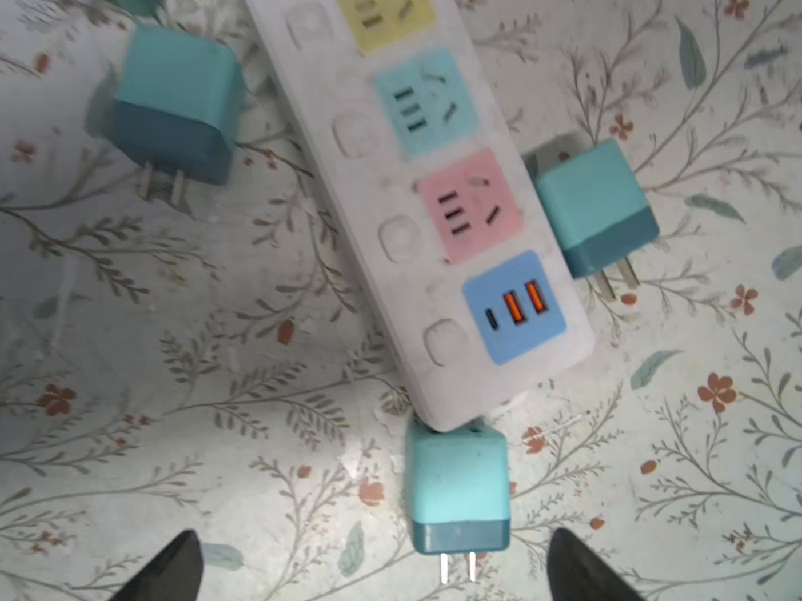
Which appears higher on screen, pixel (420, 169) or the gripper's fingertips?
pixel (420, 169)

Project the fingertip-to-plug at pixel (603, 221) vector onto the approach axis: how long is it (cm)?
~10.2 cm

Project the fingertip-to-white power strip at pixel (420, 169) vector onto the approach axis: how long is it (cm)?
~10.1 cm

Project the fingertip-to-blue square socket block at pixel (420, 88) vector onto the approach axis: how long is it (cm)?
~11.5 cm

